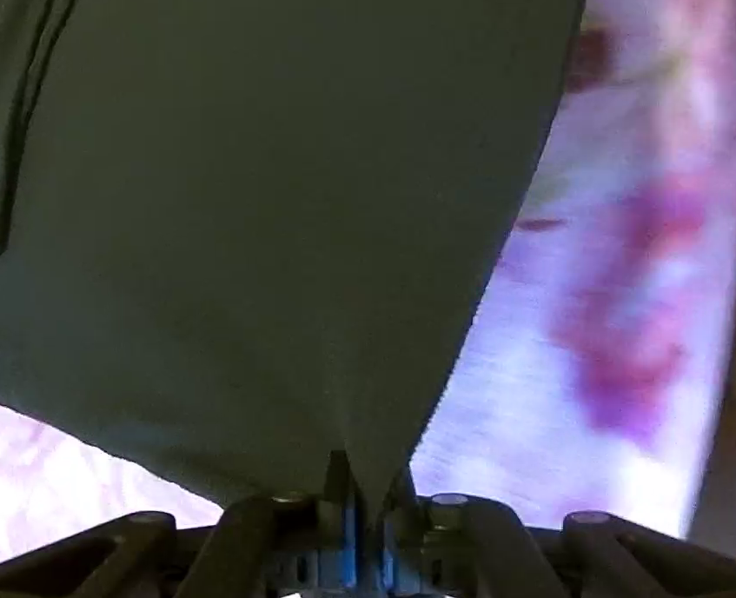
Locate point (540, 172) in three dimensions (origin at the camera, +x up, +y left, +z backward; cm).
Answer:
(4.2, -5.7, -20.6)

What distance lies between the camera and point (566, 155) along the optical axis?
0.203 m

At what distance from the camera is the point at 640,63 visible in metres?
0.195

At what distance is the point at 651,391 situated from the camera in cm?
18.4

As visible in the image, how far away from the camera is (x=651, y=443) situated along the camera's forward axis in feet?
0.597

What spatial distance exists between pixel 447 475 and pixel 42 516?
9.25 inches

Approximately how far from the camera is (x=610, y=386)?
18.9 centimetres

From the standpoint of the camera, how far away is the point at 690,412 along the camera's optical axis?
18.0 cm

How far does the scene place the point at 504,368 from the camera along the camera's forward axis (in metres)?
0.203

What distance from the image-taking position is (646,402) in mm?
184

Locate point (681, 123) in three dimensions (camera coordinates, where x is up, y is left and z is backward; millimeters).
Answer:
(58, -101, -188)

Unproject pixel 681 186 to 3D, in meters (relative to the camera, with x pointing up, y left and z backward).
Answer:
(0.037, -0.099, -0.187)

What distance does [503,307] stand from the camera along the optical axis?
0.677 ft

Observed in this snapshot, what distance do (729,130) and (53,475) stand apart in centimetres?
34.2

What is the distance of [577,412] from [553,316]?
0.031 m
